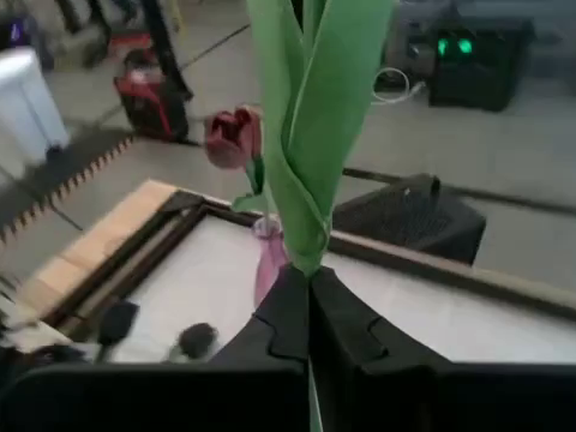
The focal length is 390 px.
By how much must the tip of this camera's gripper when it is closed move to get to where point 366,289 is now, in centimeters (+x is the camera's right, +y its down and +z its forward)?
(9.8, 7.8, 40.8)

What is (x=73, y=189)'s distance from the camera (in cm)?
228.1

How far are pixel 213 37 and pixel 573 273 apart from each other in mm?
4045

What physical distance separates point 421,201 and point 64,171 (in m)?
2.275

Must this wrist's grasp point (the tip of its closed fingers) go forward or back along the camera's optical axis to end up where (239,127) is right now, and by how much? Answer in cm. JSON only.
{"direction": "forward", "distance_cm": 12.5}

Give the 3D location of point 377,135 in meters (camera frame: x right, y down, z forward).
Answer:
(0.588, -0.535, 2.587)

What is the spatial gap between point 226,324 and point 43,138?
258.0 cm

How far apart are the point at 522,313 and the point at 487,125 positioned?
2436 mm

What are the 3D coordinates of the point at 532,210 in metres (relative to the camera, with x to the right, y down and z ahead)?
(1.195, -0.026, 1.935)

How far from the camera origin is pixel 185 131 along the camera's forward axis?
2.624m

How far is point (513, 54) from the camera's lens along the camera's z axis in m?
2.472

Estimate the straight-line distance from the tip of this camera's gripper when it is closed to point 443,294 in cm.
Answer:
44.4

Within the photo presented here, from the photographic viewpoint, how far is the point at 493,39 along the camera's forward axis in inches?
97.34

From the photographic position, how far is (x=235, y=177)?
2.253m

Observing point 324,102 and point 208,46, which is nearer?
point 324,102

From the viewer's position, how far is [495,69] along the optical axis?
2.567 metres

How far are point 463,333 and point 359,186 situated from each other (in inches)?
70.35

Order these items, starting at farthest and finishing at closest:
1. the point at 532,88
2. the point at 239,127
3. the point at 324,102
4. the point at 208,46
1. the point at 208,46
2. the point at 532,88
3. the point at 239,127
4. the point at 324,102

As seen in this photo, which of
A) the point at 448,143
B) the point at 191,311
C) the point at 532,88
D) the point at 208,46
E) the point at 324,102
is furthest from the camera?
the point at 208,46

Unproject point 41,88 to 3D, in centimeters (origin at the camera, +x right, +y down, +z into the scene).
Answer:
(-155.2, -80.4, 235.5)

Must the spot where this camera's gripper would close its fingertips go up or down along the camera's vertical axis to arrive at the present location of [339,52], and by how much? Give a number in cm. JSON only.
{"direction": "up", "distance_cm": 5.8}

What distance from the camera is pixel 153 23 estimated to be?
272.6 cm

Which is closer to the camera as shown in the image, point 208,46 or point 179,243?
point 179,243

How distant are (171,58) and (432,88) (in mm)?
1950

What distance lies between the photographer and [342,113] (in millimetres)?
96

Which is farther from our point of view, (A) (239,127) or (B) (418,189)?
(B) (418,189)

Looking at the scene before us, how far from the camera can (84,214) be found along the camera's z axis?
208.4 cm
